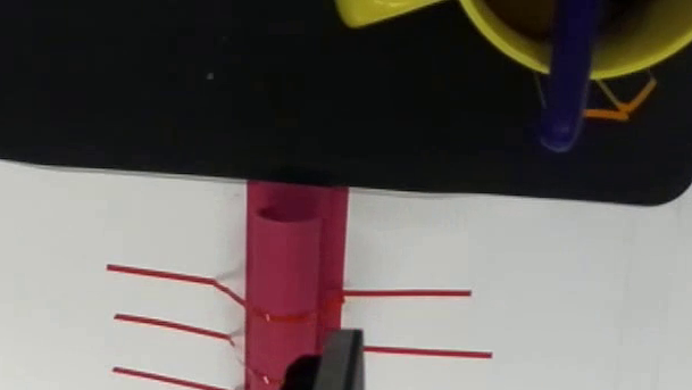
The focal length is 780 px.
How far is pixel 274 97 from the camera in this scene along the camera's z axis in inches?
12.85

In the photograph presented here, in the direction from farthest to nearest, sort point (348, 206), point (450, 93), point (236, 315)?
point (236, 315), point (348, 206), point (450, 93)

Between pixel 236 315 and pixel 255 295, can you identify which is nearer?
pixel 255 295

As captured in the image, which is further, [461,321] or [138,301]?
[138,301]

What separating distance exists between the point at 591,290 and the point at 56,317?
248 mm

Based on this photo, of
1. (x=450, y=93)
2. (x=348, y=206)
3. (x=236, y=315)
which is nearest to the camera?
(x=450, y=93)

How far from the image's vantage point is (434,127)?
31.8cm

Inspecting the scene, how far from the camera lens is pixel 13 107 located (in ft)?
1.146

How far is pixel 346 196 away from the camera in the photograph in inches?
13.20

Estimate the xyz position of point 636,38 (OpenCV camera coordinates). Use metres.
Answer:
(0.087, -0.047, 0.229)

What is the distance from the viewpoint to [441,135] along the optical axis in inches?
12.54

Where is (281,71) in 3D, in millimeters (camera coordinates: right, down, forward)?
(-25, -49, 323)

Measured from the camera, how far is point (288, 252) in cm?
32.1

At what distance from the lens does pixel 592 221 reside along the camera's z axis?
1.051ft

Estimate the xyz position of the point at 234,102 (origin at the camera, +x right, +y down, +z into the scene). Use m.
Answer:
(-0.045, -0.037, 0.330)

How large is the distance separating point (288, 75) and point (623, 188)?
14.4 cm

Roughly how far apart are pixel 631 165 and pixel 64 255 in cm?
25.4

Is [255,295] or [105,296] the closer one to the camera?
[255,295]

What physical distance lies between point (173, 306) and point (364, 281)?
0.297 feet

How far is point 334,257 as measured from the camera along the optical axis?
0.342 meters

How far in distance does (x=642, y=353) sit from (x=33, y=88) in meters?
0.286

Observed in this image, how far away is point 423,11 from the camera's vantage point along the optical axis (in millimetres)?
307

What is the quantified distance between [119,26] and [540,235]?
0.193 meters
